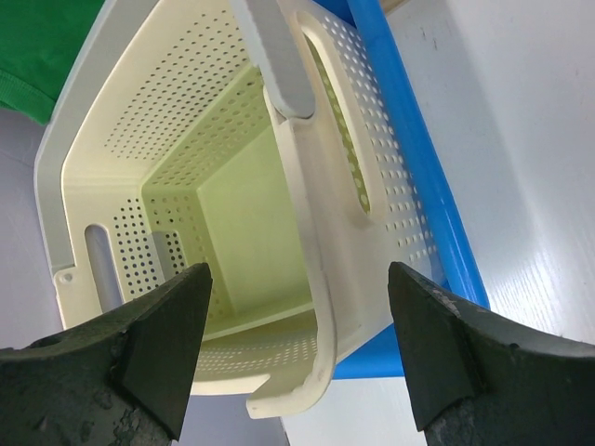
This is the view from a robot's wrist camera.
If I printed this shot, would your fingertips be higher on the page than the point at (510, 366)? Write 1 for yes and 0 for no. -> 1.
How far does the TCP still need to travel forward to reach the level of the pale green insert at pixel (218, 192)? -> Projected onto the approach axis, the distance from the fingertips to the pale green insert at pixel (218, 192) comes to 26.3 centimeters.
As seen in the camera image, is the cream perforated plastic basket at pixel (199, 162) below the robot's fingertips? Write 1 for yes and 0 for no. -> 0.
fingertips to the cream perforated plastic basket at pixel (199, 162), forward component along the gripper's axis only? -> Counting only the direction the gripper points, the cream perforated plastic basket is ahead of the jaw tips by 26.9 centimeters.
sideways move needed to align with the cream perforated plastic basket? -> Laterally, the cream perforated plastic basket lies away from the gripper tips by 12.6 centimeters to the left.
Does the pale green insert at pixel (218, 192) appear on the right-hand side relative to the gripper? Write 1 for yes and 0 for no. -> 0
